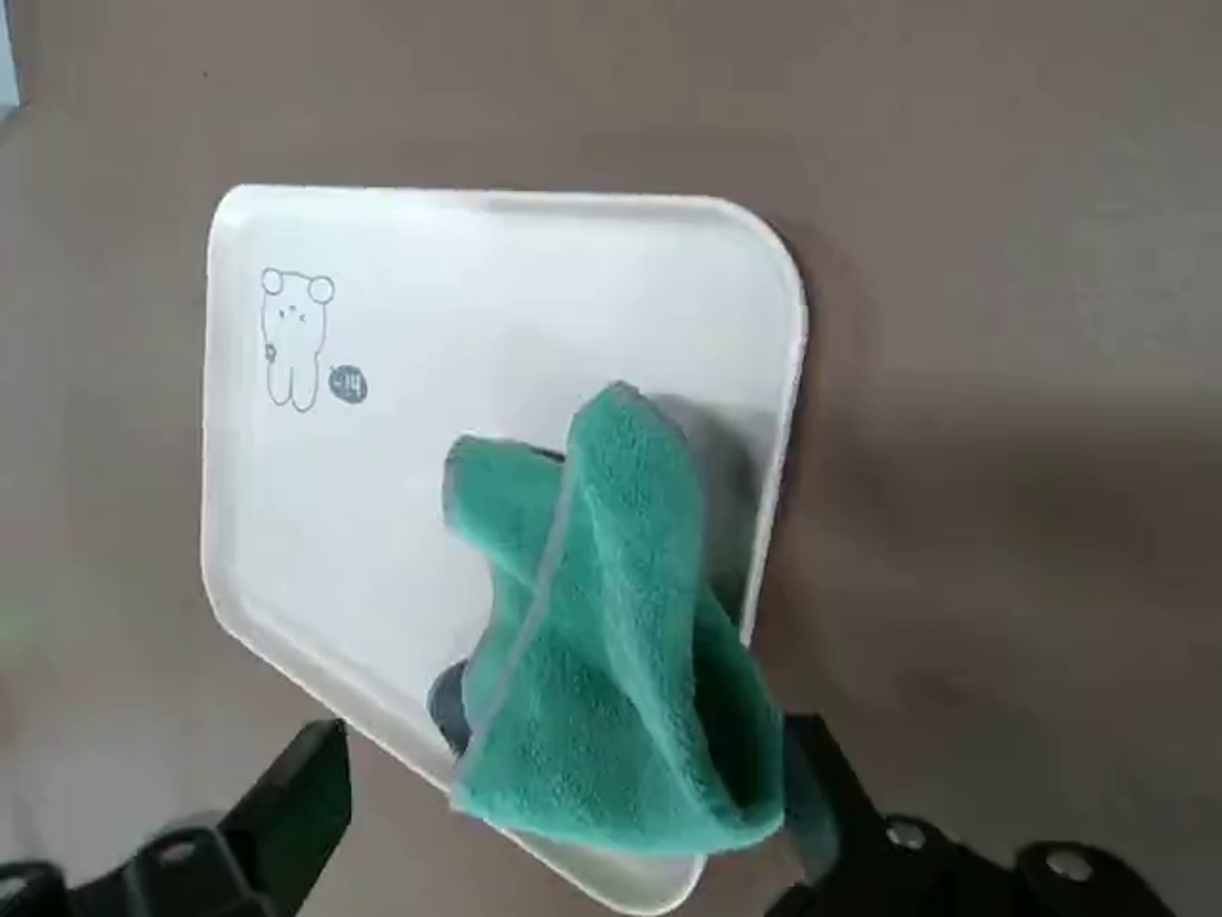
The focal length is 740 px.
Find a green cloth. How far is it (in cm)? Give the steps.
Location: (625, 721)
Edge pixels: (609, 388), (618, 851)
Apparent span = √((618 - 609)² + (851 - 388)²) = 463 px
Real span ≈ 11.5 cm
Distance = focal length × real span / apparent span = 740 × 11.5 / 463 = 18.4 cm
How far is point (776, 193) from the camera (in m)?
0.20
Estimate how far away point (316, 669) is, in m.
0.34
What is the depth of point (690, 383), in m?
0.21
